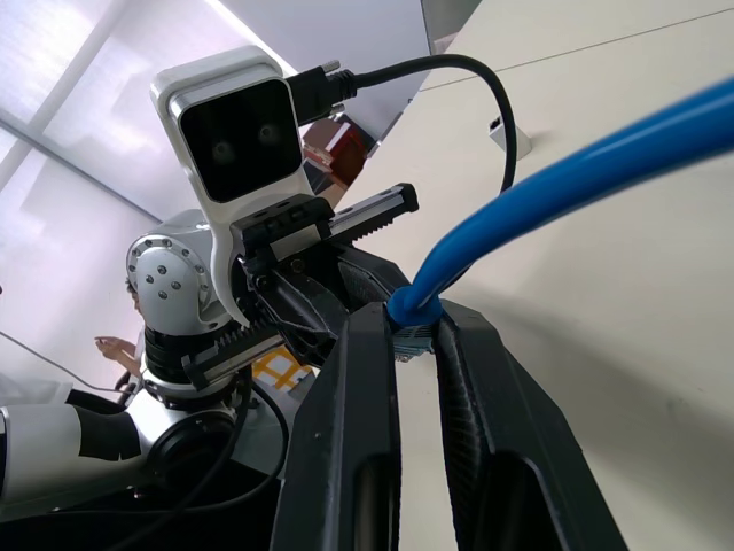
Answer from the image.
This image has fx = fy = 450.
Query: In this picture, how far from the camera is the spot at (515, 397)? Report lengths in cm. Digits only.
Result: 6.5
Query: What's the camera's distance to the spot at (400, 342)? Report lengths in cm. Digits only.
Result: 9.5
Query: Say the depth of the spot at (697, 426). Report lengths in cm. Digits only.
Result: 16.8
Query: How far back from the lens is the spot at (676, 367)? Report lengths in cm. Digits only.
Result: 18.5
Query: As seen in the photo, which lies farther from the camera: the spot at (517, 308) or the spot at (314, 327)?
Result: spot at (517, 308)
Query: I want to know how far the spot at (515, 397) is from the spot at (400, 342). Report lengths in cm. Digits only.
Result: 3.3
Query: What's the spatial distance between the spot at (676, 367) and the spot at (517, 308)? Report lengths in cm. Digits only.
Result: 9.6
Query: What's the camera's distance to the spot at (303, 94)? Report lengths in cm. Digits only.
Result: 17.3
